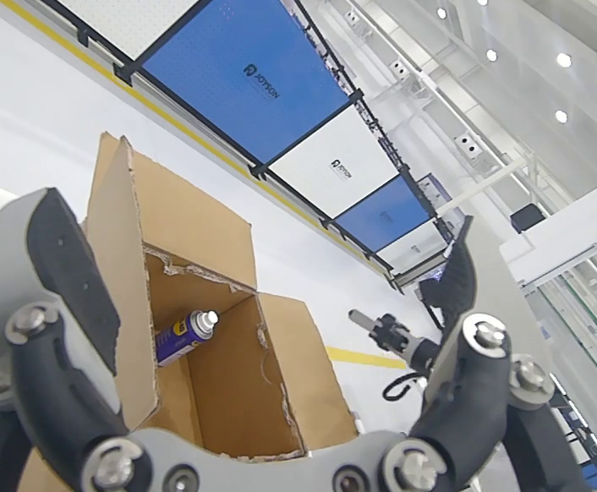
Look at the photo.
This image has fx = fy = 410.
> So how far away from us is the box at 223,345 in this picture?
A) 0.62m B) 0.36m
A) 0.62m
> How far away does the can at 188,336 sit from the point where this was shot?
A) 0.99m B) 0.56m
B) 0.56m
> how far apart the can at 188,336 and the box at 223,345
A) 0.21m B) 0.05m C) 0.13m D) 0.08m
D) 0.08m
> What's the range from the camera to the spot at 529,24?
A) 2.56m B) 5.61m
B) 5.61m
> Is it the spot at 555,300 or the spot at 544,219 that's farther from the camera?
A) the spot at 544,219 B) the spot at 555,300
B) the spot at 555,300
